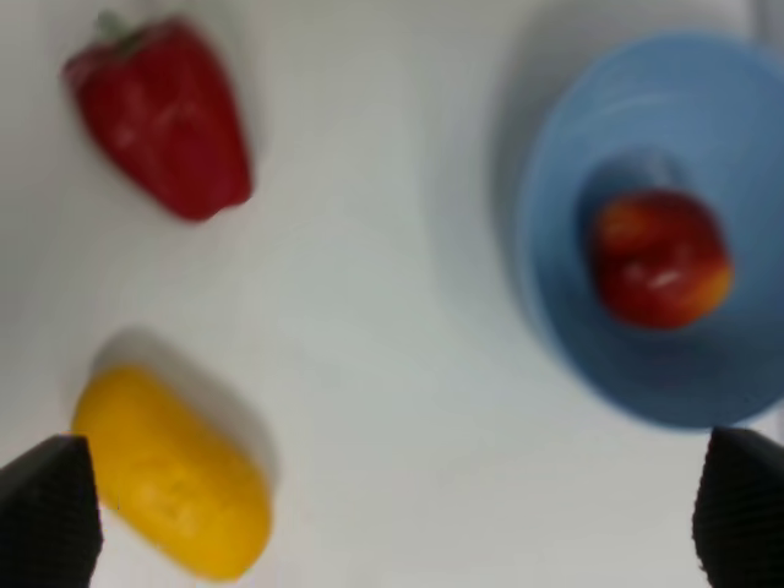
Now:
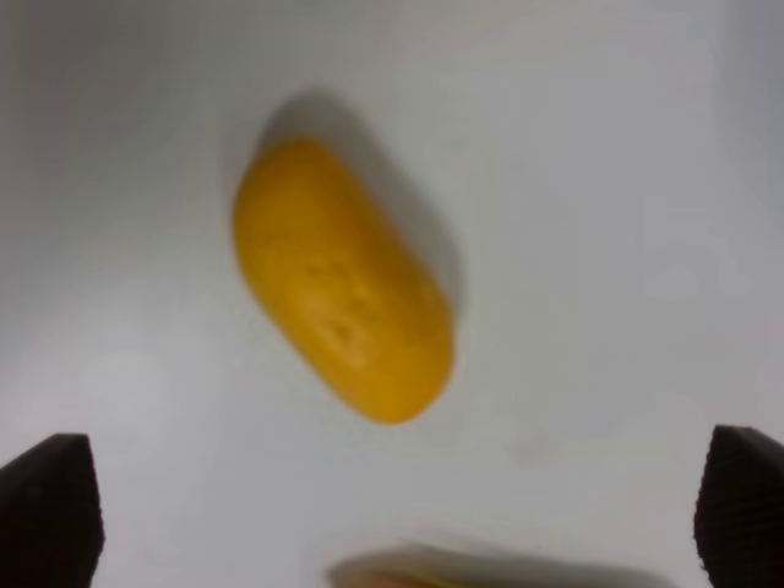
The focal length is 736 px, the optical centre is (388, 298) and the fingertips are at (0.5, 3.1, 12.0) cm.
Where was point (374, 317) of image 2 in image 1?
[193, 492]
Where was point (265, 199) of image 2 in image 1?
[97, 416]
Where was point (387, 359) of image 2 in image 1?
[210, 524]
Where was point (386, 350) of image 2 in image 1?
[208, 517]
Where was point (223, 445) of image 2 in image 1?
out of view
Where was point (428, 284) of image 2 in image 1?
[240, 459]
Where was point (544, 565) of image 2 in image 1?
out of view
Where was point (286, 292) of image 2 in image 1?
[121, 486]
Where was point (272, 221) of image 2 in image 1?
[105, 433]
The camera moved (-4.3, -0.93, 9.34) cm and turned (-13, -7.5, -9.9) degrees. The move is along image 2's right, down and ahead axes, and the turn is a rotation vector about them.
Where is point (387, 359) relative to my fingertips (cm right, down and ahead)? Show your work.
In image 1: (210, 524)
Lens distortion: small
Corrected for the turn = (210, 524) rotated by (13, 7.5, 9.9) degrees = (294, 324)
Shift in x = 294 - 387 = -93 px
Pixels from centre = 294 - 388 = -94 px
Depth = (focal length × move right - pixels from centre × move ahead) / shift = (736 × (-4.3) - (-94) × 9.34) / (-93) = (-3164.8 - (-877.96)) / (-93) = -2286.84 / (-93) = 24.6 cm
Right of the camera = (x - centre x) × depth / focal length = (387 - 388) × 24.6 / 736 = 0.0 cm
Down from the camera = (y - centre y) × depth / focal length = (359 - 298) × 24.6 / 736 = 2.0 cm
Offset = (right, down, depth) - fingertips = (0.0, 2.0, 24.6) - (0.5, 3.1, 12.0) = (-0.5, -1.1, 12.6) cm
Between the fingers? no
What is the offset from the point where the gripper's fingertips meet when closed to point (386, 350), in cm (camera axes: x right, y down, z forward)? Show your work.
In image 1: (208, 517)
Lens distortion: small
Corrected for the turn = (208, 517) rotated by (13, 7.5, 9.9) degrees = (293, 318)
Shift in x = 293 - 386 = -93 px
Pixels from centre = 293 - 388 = -95 px
Depth = (focal length × move right - pixels from centre × move ahead) / shift = (736 × (-4.3) - (-95) × 9.34) / (-93) = (-3164.8 - (-887.3)) / (-93) = -2277.5 / (-93) = 24.5 cm
Right of the camera = (x - centre x) × depth / focal length = (386 - 388) × 24.5 / 736 = -0.1 cm
Down from the camera = (y - centre y) × depth / focal length = (350 - 298) × 24.5 / 736 = 1.7 cm
Offset = (right, down, depth) - fingertips = (-0.1, 1.7, 24.5) - (0.5, 3.1, 12.0) = (-0.6, -1.4, 12.5) cm
Between the fingers? no
